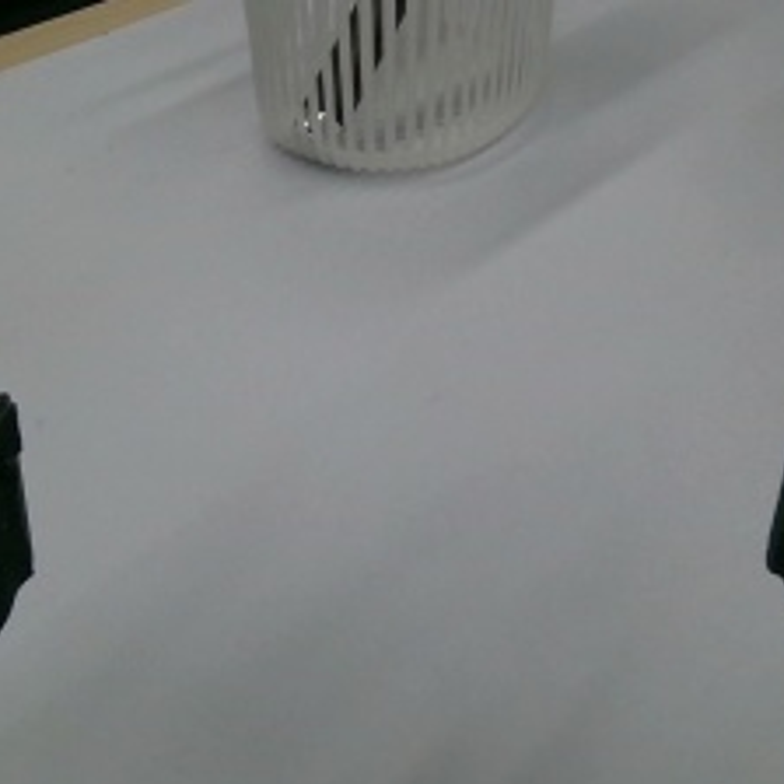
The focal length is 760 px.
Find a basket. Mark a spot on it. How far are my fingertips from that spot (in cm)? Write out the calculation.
Where the fingertips would meet: pixel (415, 463), depth ≈ 11.2 cm
Basket: pixel (400, 78), depth ≈ 25.8 cm
Forward = object depth - fingertip depth = 25.8 - 11.2 = 14.6 cm
Right of the fingertips ≈ 0.9 cm
Down from the fingertips ≈ -12.3 cm
Distance = √(forward² + right² + down²) = √(14.6² + 0.9² + (-12.3)²) = 19.1 cm
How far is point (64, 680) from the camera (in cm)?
16.0
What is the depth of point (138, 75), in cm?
36.2
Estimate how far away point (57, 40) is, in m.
0.421
